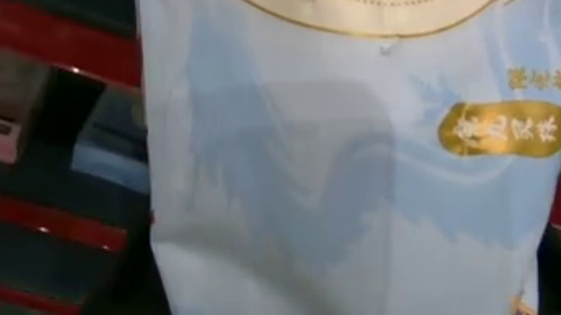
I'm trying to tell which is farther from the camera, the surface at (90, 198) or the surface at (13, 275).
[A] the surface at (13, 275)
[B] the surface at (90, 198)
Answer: [A] the surface at (13, 275)
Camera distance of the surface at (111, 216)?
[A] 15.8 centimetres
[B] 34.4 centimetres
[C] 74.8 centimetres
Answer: [C] 74.8 centimetres
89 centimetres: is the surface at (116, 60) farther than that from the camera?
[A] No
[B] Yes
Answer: [A] No
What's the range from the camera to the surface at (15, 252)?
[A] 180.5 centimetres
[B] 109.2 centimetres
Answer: [B] 109.2 centimetres
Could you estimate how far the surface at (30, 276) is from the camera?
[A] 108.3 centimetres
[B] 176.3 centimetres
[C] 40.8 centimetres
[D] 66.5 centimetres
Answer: [A] 108.3 centimetres
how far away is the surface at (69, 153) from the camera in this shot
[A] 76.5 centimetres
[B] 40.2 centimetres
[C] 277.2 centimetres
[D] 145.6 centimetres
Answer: [A] 76.5 centimetres
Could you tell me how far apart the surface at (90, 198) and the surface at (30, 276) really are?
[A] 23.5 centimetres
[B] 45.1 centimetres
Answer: [B] 45.1 centimetres
